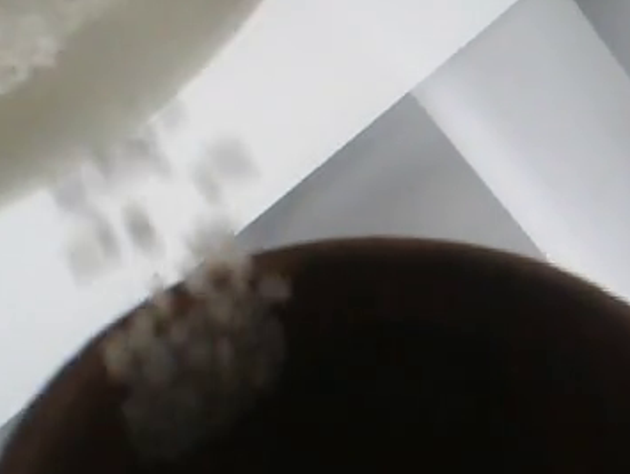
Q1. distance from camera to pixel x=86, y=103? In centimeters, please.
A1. Somewhere near 15.1 centimeters.

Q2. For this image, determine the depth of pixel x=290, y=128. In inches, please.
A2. It's roughly 12.8 inches from the lens.

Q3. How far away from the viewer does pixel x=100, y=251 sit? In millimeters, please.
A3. Its depth is about 318 millimeters.

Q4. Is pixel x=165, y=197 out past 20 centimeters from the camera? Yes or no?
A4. yes

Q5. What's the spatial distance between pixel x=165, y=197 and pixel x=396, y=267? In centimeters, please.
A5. About 21.6 centimeters apart.

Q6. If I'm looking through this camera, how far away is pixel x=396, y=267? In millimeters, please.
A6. Maybe 106 millimeters.

